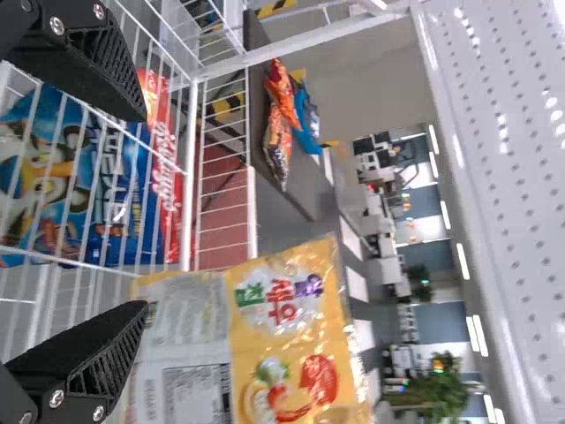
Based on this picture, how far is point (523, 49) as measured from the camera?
381 millimetres

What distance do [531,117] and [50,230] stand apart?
0.555 m

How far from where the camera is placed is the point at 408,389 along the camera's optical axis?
6148 mm

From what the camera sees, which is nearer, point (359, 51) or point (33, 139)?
point (33, 139)

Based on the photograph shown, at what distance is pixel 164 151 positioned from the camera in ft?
1.579

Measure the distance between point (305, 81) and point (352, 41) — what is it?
331mm

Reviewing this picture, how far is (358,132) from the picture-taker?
7.723ft

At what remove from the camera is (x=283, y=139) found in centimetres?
137.5

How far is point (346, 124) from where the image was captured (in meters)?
2.291

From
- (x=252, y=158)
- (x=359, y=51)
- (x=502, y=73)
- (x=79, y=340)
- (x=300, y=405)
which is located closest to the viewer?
(x=79, y=340)

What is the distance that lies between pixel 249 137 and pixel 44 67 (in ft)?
3.687

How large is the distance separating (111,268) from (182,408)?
19.7cm

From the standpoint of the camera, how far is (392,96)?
207.3 cm

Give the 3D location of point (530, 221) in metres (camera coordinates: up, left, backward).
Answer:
(-0.011, -0.231, -0.327)

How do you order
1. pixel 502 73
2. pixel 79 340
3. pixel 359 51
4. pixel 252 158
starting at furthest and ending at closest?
pixel 359 51
pixel 252 158
pixel 502 73
pixel 79 340

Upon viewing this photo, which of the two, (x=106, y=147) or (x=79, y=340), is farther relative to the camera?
(x=106, y=147)

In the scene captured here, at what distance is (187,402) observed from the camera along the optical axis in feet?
1.031

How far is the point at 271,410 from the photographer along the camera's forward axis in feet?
1.009

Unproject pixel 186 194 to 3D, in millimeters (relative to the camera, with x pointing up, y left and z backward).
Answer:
(22, 141, -493)

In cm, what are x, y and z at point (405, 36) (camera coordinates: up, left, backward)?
(88.9, -60.9, -176.6)

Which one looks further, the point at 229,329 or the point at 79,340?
the point at 229,329

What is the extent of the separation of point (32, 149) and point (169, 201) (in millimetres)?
179

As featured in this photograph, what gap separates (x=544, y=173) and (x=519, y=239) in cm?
7.2
